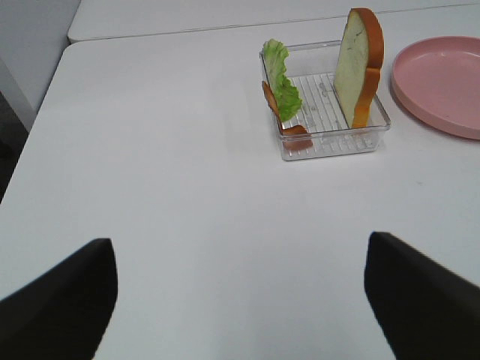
[request] Does reaching the white bread slice mean moving the hand left or right?
[A] right
[B] left
[reply] A
[request] find the forward offset of the white bread slice from the fingertips along the approach axis
[A] 0.35m
[B] 0.76m
[reply] A
